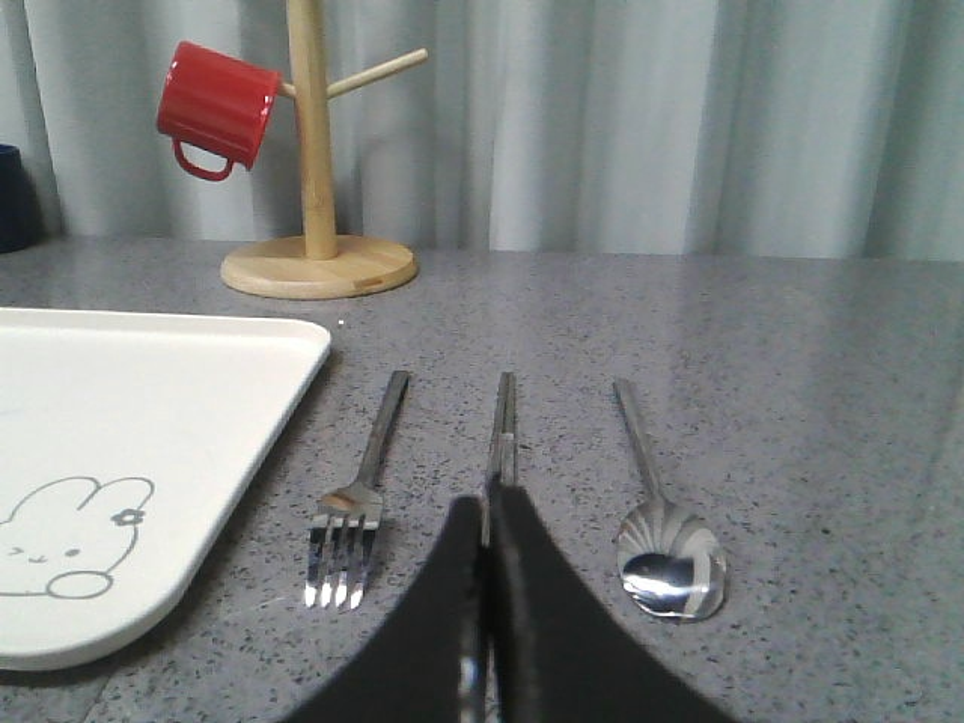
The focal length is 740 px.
Projected onto the approach axis, the distance from the fingertips to the fork comes to 0.126 m.
Centering the tool tip on the fork calls for a sideways translation of 0.050 m left.
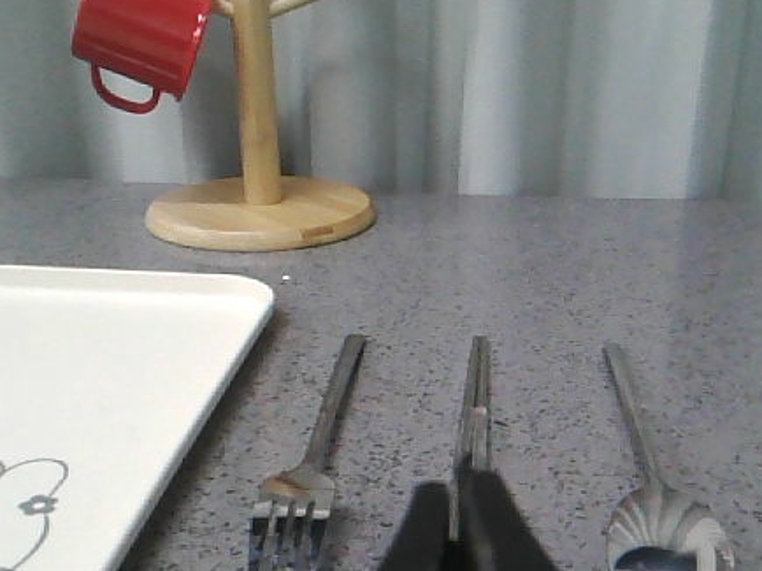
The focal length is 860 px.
Projected onto the approach axis, the distance from the fingertips to the fork located at x=292, y=513 comes to 0.126 m.
Centering the tool tip on the plate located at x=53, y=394 calls for a sideways translation of 0.162 m left.
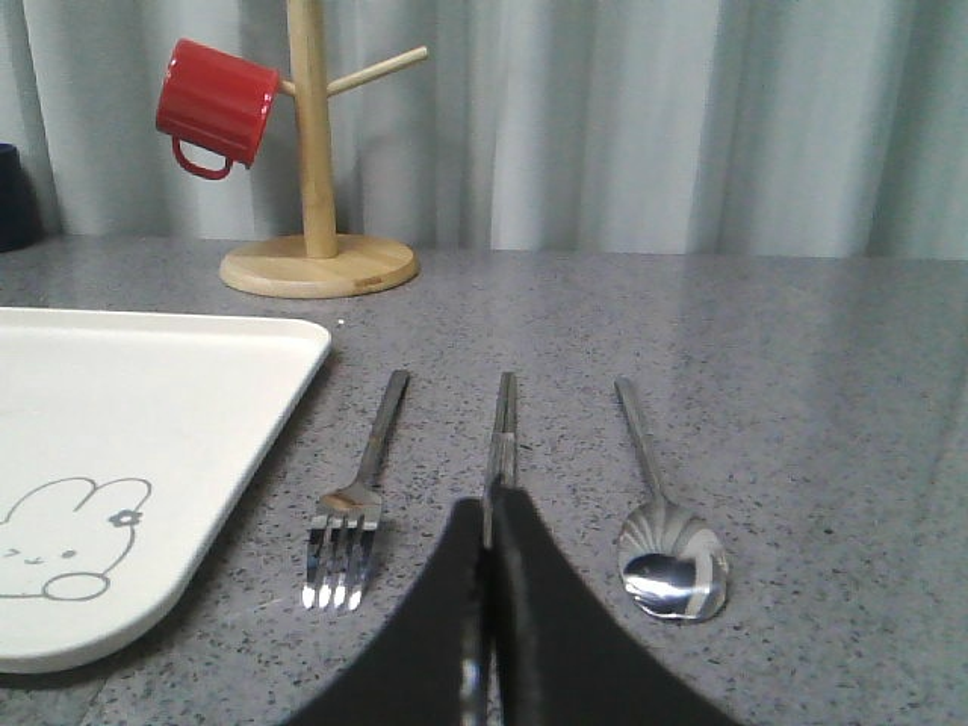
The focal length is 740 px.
Projected onto the approach axis, the distance from the fingertips to the fork located at x=344, y=525 comes to 0.124 m.
Centering the tool tip on the fork located at x=344, y=525 calls for a sideways translation of 0.051 m left.
